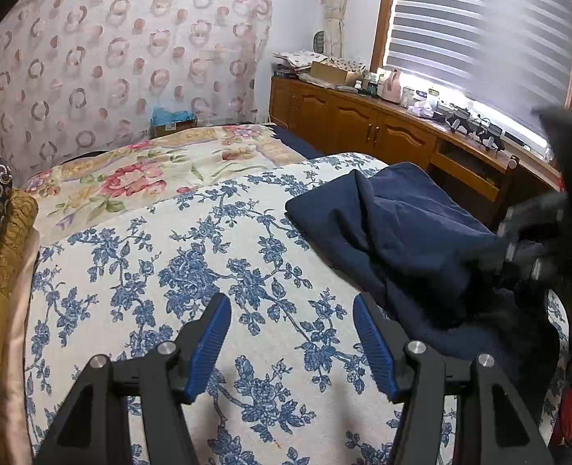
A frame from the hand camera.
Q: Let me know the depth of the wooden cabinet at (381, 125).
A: 129.0 centimetres, roughly.
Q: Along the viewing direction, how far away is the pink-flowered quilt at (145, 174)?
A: It's roughly 86.1 centimetres from the lens.
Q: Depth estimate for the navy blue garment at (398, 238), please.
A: Approximately 20.6 centimetres.
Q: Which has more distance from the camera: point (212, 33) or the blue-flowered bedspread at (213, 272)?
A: Point (212, 33) is the more distant one.
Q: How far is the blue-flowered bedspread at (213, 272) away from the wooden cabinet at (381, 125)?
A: About 141.0 centimetres apart.
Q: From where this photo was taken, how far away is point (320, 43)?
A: The camera is 175.7 centimetres from point (320, 43).
